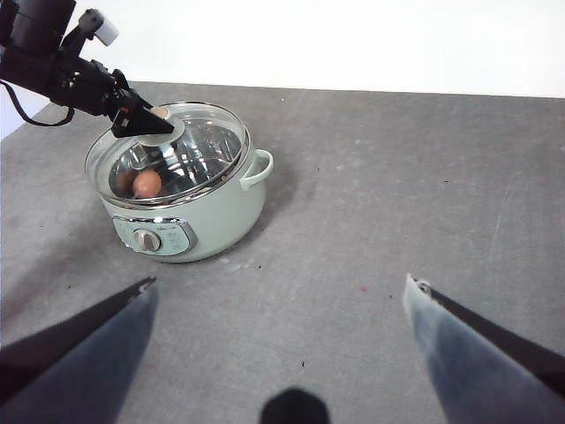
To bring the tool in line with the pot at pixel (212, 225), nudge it left.
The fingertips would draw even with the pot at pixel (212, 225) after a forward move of 39.7 centimeters.
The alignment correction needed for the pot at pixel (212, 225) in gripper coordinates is 10.7 centimeters left and 14.9 centimeters down.
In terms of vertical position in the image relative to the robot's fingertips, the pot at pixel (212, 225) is further up.
